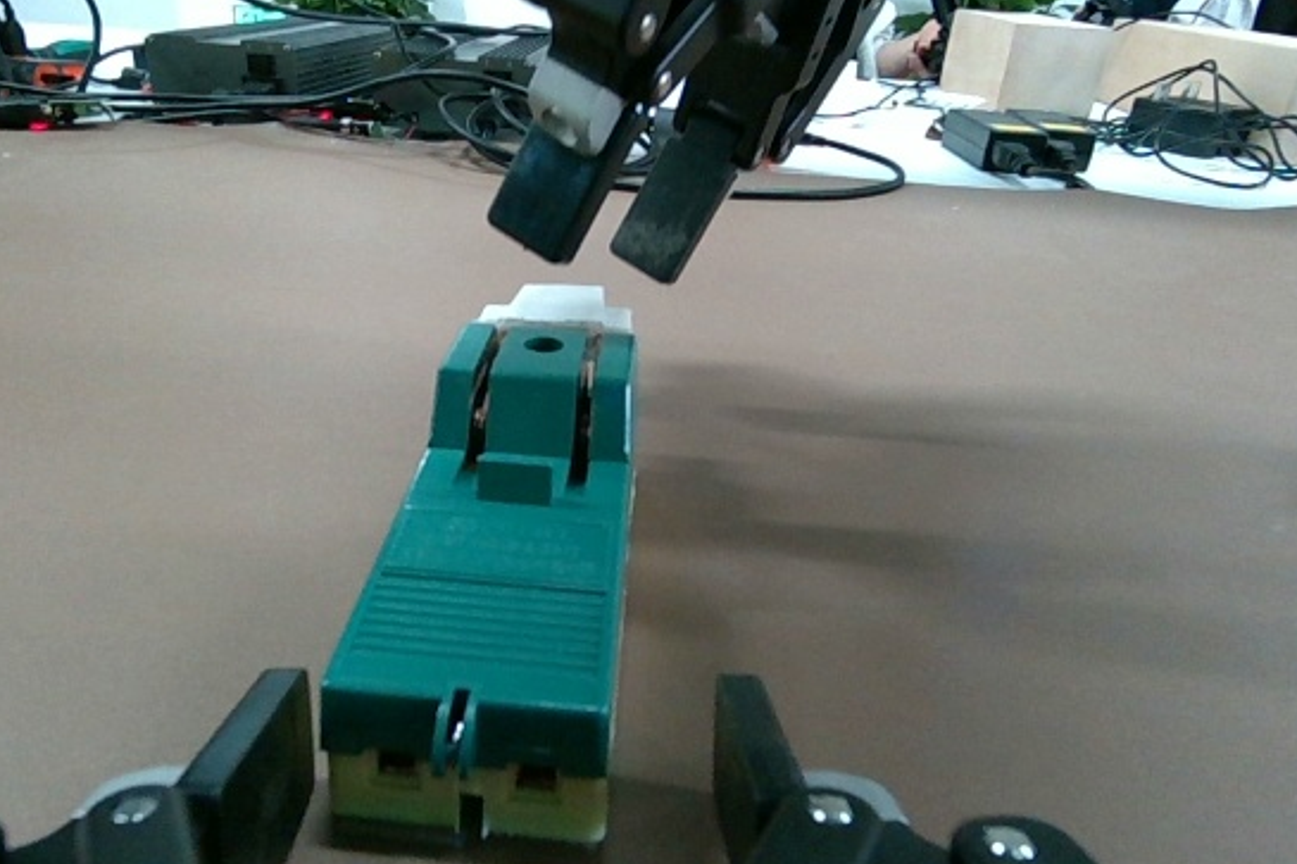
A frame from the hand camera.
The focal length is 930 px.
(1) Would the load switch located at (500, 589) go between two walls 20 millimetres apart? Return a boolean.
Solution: false
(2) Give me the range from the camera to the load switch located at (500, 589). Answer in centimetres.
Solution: 15.6 centimetres
